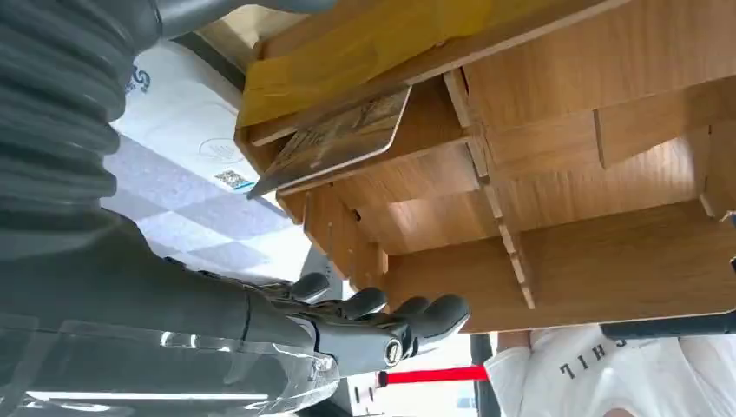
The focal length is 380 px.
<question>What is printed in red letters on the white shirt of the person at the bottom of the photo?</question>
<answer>The letters are dark, not red.</answer>
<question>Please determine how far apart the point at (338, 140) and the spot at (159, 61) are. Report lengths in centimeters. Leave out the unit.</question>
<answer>12</answer>
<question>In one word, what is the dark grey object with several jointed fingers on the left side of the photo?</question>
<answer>Hand</answer>
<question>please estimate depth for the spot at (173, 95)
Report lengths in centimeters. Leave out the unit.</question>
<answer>20</answer>
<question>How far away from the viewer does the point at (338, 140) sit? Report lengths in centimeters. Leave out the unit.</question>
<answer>13</answer>
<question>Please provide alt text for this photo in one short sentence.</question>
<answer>A dark robotic hand reaches beside a wooden shelving unit, with a person in a white shirt nearby.</answer>
